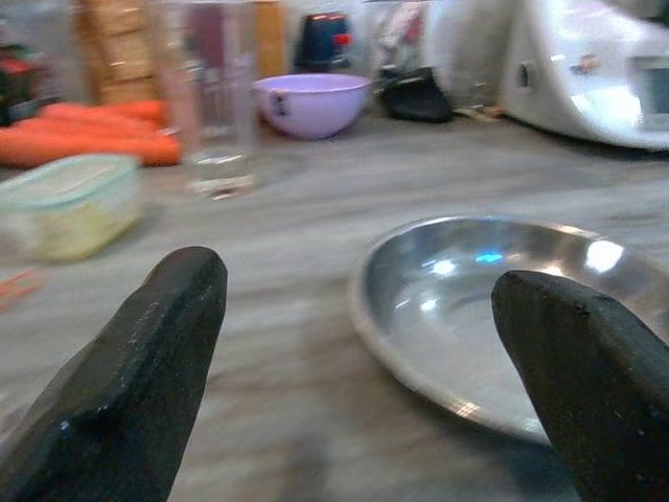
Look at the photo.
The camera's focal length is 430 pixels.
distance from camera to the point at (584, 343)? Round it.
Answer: 3 inches
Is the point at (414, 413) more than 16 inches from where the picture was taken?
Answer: No
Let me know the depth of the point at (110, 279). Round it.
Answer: 10 inches
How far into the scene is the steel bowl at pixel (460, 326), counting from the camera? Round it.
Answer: 8 inches
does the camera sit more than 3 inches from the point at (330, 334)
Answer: Yes
